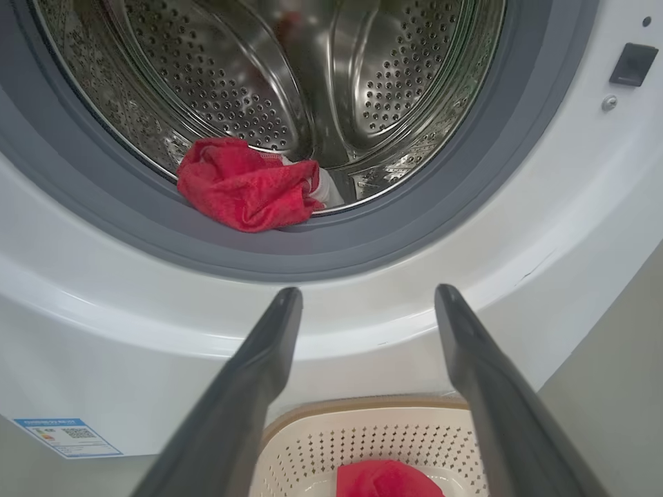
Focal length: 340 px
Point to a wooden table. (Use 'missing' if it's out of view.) missing
How much distance separates the camera from the surface at (127, 373)? About 30.7 centimeters.
The red clothes at (243, 185) — depth? (Use 'missing' if it's out of view.) Estimated at 27.4 centimeters.
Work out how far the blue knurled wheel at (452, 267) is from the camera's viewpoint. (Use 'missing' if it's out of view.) missing
quick q: the surface at (59, 245) under 50 centimeters from the cam? Yes or no? Yes.
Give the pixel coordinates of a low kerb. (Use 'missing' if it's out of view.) missing
